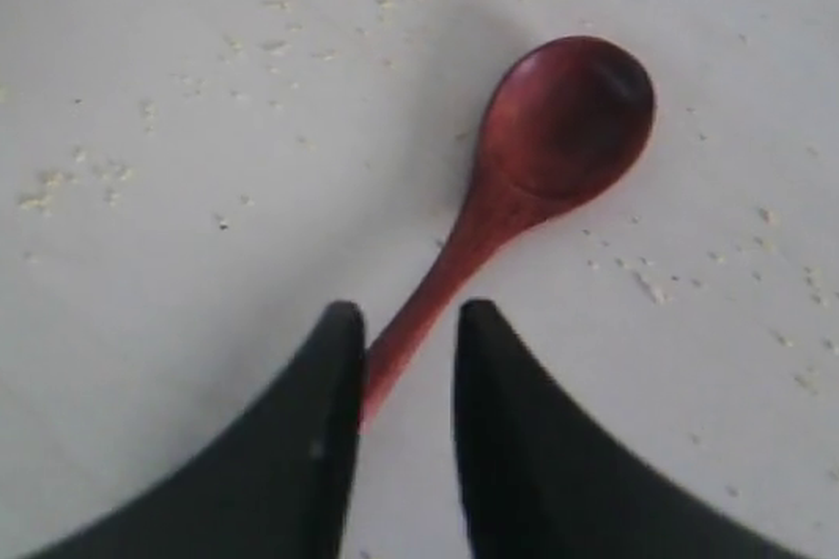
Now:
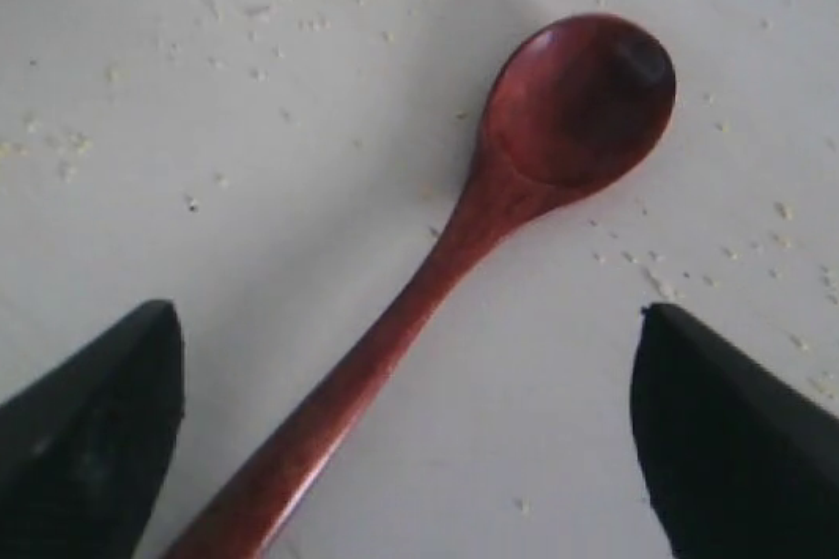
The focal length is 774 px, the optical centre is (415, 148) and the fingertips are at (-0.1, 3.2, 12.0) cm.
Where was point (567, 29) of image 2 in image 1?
[553, 53]
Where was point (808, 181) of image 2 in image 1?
[790, 188]
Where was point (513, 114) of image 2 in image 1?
[507, 133]
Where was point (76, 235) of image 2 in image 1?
[122, 253]
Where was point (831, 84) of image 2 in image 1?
[811, 94]
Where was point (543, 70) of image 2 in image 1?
[533, 91]
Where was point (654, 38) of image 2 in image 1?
[634, 58]
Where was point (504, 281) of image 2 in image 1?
[504, 287]
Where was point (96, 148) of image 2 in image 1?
[136, 175]
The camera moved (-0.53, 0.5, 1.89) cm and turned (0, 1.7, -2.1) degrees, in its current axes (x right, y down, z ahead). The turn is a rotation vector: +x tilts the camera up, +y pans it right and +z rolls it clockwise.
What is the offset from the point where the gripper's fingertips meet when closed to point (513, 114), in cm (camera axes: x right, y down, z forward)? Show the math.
Same point in image 1: (507, 133)
Lens distortion: small
With the camera's turn undone = (507, 133) rotated by (0, -1.7, 2.1) degrees = (484, 136)
Parallax in x = 484 - 513 = -29 px
Pixels from centre = 484 - 415 = 69 px
Depth = (focal length × move right - pixels from centre × move ahead) / parallax = (774 × (-0.53) - 69 × 1.89) / (-29) = (-410.22 - 130.41) / (-29) = -540.63 / (-29) = 18.6 cm
Right of the camera = (x - centre x) × depth / focal length = (513 - 415) × 18.6 / 774 = 2.4 cm
Down from the camera = (y - centre y) × depth / focal length = (114 - 148) × 18.6 / 774 = -0.8 cm
Offset = (right, down, depth) - fingertips = (2.4, -0.8, 18.6) - (-0.1, 3.2, 12.0) = (2.5, -4.0, 6.6) cm
Is that point where the fingertips would close? no
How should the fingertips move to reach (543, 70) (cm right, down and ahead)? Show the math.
Same point in image 1: (533, 91)
Lens distortion: small
With the camera's turn undone = (533, 91) rotated by (0, -1.7, 2.1) degrees = (512, 95)
Parallax in x = 512 - 543 = -31 px
Pixels from centre = 512 - 415 = 97 px
Depth = (focal length × move right - pixels from centre × move ahead) / parallax = (774 × (-0.53) - 97 × 1.89) / (-31) = (-410.22 - 183.33) / (-31) = -593.55 / (-31) = 19.1 cm
Right of the camera = (x - centre x) × depth / focal length = (543 - 415) × 19.1 / 774 = 3.2 cm
Down from the camera = (y - centre y) × depth / focal length = (70 - 148) × 19.1 / 774 = -1.9 cm
Offset = (right, down, depth) - fingertips = (3.2, -1.9, 19.1) - (-0.1, 3.2, 12.0) = (3.3, -5.1, 7.1) cm
Is that point where the fingertips would close? no
